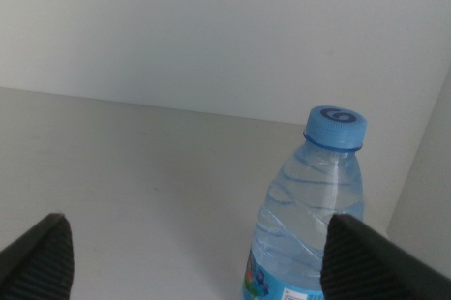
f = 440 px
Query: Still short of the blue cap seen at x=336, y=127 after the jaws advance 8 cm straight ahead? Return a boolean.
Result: true
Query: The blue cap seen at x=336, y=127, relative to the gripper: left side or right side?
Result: Right, that's it.
